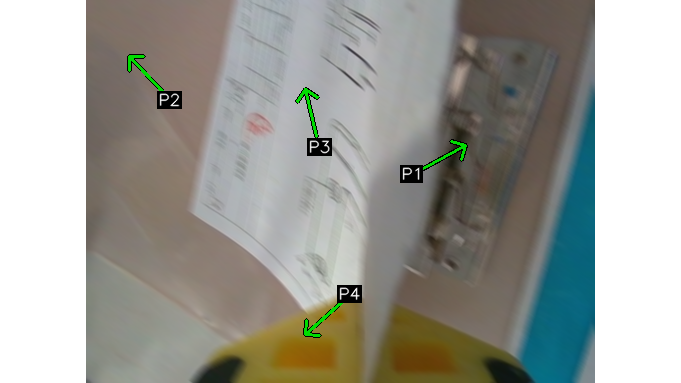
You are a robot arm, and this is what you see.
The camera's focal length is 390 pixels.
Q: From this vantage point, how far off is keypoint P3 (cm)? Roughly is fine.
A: 18 cm
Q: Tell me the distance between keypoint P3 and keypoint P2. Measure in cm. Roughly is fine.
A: 13 cm
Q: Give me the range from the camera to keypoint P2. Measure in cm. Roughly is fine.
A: 24 cm
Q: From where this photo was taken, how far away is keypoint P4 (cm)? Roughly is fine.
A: 7 cm
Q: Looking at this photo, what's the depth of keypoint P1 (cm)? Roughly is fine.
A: 16 cm
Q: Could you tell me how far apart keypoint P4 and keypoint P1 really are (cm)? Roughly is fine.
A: 11 cm
